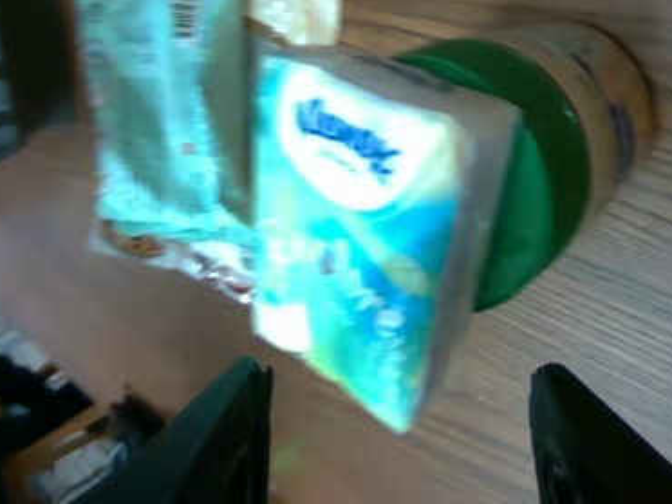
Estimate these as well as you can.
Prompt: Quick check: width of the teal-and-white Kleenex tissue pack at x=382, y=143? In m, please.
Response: 0.05

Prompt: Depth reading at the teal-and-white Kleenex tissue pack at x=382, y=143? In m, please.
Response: 0.11

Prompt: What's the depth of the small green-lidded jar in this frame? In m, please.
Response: 0.14

